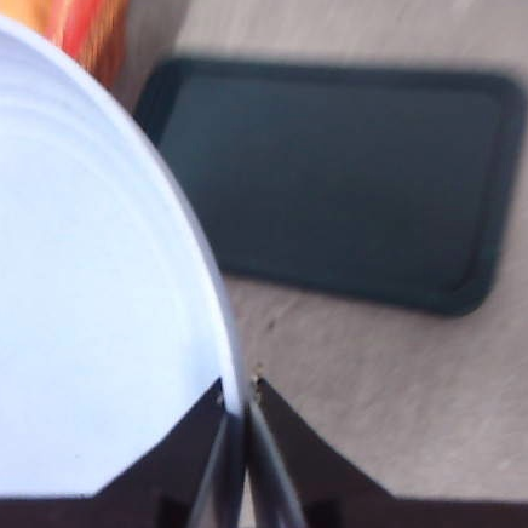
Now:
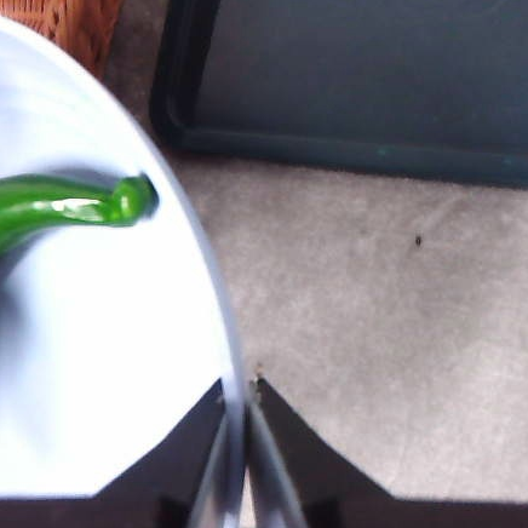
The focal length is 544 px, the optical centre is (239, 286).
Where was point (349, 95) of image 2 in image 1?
[237, 229]
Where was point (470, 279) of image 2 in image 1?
[303, 351]
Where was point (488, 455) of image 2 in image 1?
hidden
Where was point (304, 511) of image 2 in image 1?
on the gripper
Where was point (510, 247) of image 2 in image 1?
[328, 333]
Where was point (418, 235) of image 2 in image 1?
[273, 321]
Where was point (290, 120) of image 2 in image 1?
hidden
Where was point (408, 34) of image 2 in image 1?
[276, 198]
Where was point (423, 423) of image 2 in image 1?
hidden
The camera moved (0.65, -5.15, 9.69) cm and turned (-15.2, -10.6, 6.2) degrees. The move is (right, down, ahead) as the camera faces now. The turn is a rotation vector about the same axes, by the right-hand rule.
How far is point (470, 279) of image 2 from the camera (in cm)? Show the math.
In image 1: (303, 351)
Lens distortion: small
With the camera's turn undone = (303, 351) rotated by (15.2, 10.6, -6.2) degrees = (409, 192)
Shift in y = 192 - 279 = -87 px
Pixels from centre = 192 - 286 = -94 px
Depth = (focal length * move down - pixels from centre * move ahead) / shift = (544 * (-5.15) - (-94) * 9.69) / (-87) = (-2801.6 - (-910.86)) / (-87) = -1890.74 / (-87) = 21.7 cm
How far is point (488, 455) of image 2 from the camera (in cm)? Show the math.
In image 1: hidden, so can't triangulate
Estimated depth ~ 21.2 cm
